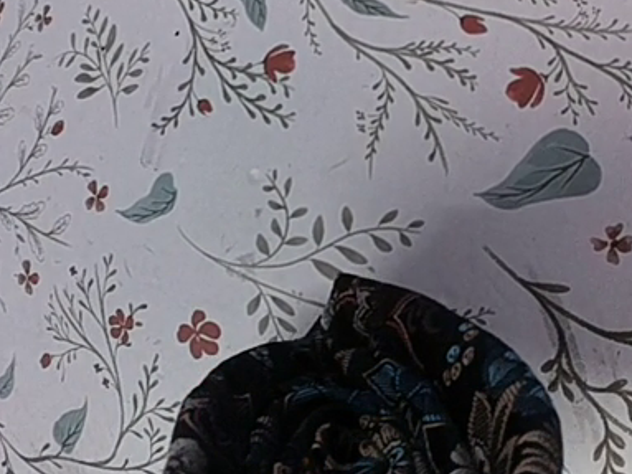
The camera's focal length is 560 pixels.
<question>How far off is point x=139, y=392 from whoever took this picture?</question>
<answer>Around 19.7 cm</answer>
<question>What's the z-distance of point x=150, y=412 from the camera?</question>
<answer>Around 19.5 cm</answer>
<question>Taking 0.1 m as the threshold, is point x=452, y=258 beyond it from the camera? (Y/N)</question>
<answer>Y</answer>
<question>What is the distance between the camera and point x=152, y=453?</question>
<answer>Around 19.6 cm</answer>
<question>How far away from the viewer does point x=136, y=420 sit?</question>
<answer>Around 19.8 cm</answer>
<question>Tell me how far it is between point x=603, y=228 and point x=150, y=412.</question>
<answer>Around 16.3 cm</answer>
